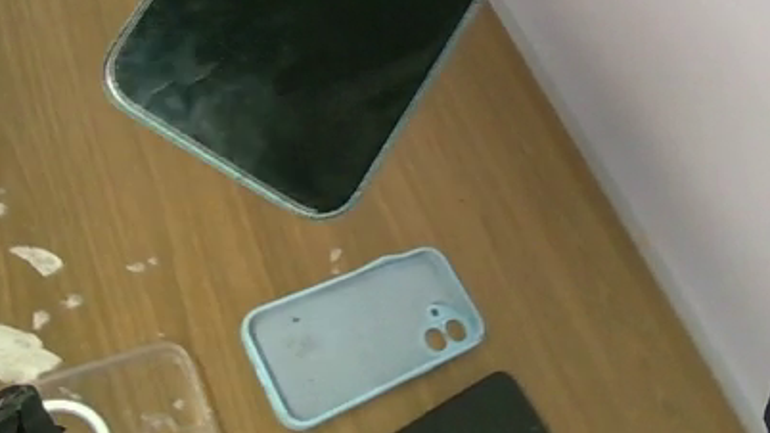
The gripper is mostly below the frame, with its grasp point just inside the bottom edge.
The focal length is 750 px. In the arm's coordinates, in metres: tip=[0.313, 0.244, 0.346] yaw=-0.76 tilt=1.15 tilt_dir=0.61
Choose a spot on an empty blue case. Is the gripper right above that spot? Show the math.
Empty blue case: pixel (366, 334)
Going straight down, the gripper lands: below the image
Error right in the image ≈ 0.105 m
Error up in the image ≈ 0.171 m
Image right, in the arm's axes = (cos(yaw), sin(yaw)) = (cos(-0.76), sin(-0.76)) = (0.725, -0.689)
Image up, in the arm's axes = (-sin(yaw), cos(yaw)) = (0.689, 0.725)
Move = error right × image right + error up × image up = 0.105 × (0.725, -0.689) + 0.171 × (0.689, 0.725) = (0.194, 0.052) m
Target = tip + move = (0.313, 0.244) + (0.194, 0.052) = (0.507, 0.296) m
Length of the move = √(0.194² + 0.052²) = 0.201 m
Lined up (within 0.02 m)? 0.201 ≥ 0.02, so no
